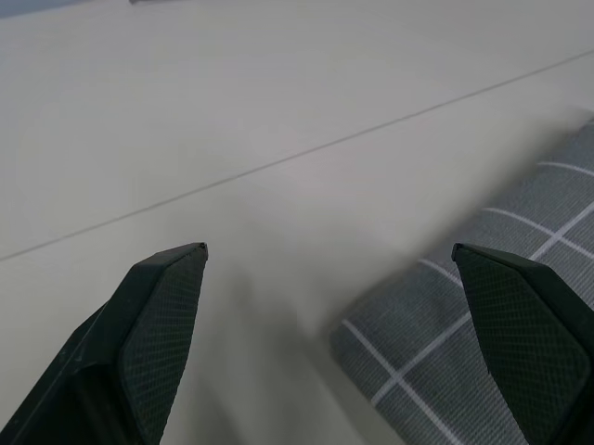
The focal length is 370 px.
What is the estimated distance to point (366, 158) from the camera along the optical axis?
0.678ft

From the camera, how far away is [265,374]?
0.13m

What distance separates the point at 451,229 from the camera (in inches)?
6.60

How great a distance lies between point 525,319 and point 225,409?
3.77 inches

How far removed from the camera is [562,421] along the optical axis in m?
0.06

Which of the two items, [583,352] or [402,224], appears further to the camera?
[402,224]

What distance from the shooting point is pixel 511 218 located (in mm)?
153

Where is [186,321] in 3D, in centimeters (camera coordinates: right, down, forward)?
(-2.6, 2.3, 8.7)

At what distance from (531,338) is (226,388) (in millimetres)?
96

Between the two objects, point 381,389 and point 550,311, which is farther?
point 381,389

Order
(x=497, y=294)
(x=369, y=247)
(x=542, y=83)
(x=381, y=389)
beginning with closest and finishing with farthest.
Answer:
(x=497, y=294) → (x=381, y=389) → (x=369, y=247) → (x=542, y=83)

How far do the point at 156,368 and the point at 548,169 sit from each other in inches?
7.33

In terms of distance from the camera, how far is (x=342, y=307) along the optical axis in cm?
14.4

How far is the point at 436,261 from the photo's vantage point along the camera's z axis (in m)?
0.14

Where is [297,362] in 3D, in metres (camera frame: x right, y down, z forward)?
(0.001, 0.050, 0.132)

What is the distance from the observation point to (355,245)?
0.17 metres

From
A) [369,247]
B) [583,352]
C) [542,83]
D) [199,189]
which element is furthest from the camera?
[542,83]

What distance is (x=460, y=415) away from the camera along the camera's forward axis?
106 mm

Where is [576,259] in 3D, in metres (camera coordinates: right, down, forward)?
(0.106, 0.013, 0.135)

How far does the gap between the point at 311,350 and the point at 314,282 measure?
0.096 ft

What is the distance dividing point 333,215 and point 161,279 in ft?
0.38

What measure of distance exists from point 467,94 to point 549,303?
0.22 meters

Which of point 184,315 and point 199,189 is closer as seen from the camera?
point 184,315
